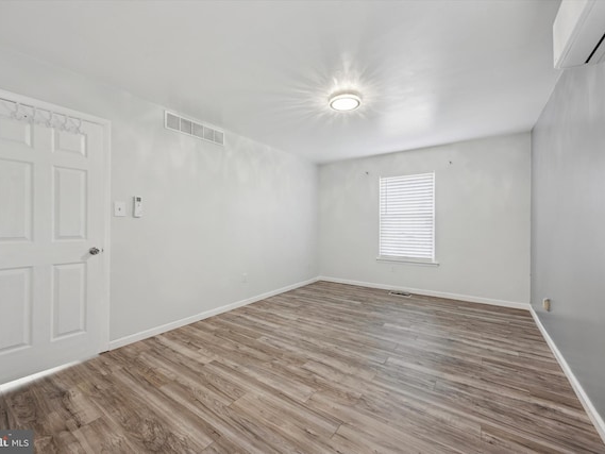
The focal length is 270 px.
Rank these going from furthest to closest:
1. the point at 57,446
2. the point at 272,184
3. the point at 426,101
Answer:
the point at 272,184 → the point at 426,101 → the point at 57,446

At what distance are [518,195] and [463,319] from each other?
207 cm

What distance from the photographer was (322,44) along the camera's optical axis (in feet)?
6.65

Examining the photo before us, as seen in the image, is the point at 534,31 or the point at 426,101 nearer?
the point at 534,31

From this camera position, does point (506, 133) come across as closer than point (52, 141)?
No

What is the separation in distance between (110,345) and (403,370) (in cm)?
278

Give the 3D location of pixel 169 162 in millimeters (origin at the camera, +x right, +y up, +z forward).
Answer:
(-1568, 764, 3152)

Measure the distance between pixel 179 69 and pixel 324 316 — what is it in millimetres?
3247

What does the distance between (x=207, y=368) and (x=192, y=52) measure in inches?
104

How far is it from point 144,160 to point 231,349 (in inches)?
87.2

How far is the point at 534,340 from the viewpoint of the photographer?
2.88m

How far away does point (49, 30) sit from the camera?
1.89 meters

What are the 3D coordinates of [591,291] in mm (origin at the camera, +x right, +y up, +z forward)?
(1874, -421, 1763)

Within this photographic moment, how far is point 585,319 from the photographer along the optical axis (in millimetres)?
1872

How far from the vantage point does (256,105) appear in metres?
3.08

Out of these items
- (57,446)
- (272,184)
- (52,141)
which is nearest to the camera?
(57,446)

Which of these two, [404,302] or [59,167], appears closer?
[59,167]

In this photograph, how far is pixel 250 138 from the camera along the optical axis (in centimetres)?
425

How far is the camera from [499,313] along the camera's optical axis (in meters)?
3.80

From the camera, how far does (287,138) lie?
428 cm

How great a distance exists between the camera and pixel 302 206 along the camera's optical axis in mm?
5516

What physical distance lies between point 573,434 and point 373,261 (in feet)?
12.4

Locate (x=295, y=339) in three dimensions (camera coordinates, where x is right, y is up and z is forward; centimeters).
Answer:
(-8, -123, 293)
